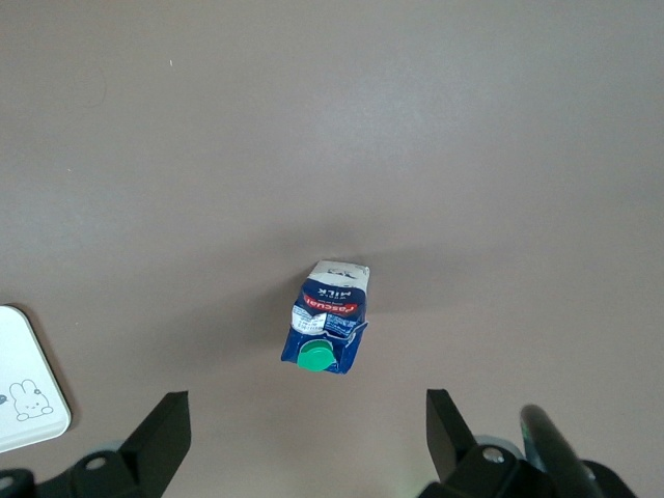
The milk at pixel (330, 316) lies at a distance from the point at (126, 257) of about 359 mm.
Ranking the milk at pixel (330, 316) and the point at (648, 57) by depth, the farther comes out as the point at (648, 57).
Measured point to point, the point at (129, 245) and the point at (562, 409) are 690 mm apart.
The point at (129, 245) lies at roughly 569 mm from the camera.
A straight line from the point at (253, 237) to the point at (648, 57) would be 567 mm long.
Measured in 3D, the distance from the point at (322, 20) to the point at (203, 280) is 385 mm.
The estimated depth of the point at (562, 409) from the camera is 609 mm.
